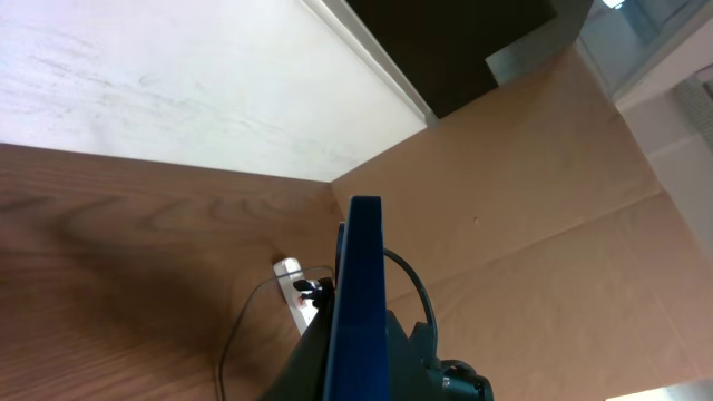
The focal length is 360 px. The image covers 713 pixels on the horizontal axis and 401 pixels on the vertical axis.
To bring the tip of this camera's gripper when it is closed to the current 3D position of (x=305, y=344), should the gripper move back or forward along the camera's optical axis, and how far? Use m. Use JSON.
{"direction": "back", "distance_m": 0.022}

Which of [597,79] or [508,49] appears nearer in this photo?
[597,79]

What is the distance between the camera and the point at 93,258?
0.430 meters

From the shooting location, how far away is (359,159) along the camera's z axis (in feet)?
3.492

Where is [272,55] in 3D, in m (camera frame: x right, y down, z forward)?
(-0.110, -0.184, 0.455)

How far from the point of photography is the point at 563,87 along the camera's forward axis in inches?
34.88

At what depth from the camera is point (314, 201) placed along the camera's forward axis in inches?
40.36

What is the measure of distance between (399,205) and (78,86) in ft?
2.677

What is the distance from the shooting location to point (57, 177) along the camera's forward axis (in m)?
0.437

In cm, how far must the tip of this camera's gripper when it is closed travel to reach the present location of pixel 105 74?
41.6

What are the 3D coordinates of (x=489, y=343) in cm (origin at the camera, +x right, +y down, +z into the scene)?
(34.5, 37.8, 95.4)

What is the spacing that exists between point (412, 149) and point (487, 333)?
0.542 meters

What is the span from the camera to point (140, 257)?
19.11 inches

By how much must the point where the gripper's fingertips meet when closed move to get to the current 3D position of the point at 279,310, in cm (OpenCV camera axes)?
(-15.1, 17.3, 58.9)

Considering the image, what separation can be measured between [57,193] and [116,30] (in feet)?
0.737

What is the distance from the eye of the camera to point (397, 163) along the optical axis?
3.507 ft

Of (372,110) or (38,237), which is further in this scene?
(372,110)

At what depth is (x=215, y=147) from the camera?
2.053ft

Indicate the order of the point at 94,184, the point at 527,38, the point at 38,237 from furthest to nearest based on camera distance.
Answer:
the point at 527,38 → the point at 94,184 → the point at 38,237

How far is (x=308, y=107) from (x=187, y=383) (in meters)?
0.451

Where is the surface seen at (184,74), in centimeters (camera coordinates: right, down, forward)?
(-20.6, -14.9, 42.2)

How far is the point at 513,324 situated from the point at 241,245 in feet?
2.334

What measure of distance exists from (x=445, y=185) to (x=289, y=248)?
46.9 cm

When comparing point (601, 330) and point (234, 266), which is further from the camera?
point (601, 330)

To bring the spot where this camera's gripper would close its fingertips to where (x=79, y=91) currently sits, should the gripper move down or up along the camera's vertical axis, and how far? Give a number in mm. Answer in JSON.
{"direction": "up", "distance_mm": 149}

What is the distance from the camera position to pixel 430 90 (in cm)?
98.0

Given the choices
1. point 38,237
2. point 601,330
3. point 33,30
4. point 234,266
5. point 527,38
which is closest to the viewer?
point 33,30
